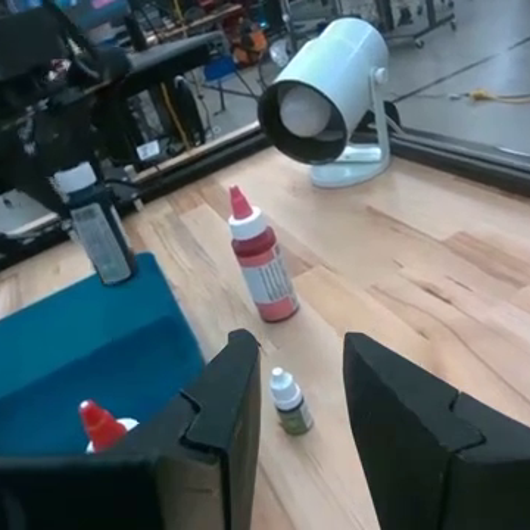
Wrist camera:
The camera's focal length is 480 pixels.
The red cap at (105,429) or the red-topped bottle at (256,248): which one is nearer the camera?
red cap
How wide is the red-topped bottle at (256,248) from the gripper's point of view? I need it in inches. Number only.
1.3
Let me know the length of the red-topped bottle at (256,248). I need it in inches. Number only.
4.6
